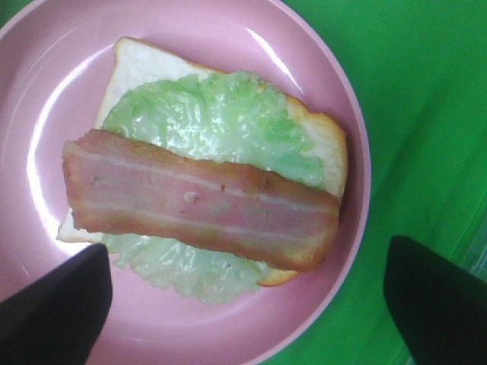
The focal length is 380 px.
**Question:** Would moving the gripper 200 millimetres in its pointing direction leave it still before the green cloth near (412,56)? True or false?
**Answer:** False.

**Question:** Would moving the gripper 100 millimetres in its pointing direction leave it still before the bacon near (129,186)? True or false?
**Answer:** False.

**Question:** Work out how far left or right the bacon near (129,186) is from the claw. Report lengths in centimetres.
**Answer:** 5.3 centimetres left.

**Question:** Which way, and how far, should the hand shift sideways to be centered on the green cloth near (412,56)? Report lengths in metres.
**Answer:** 0.100 metres right.

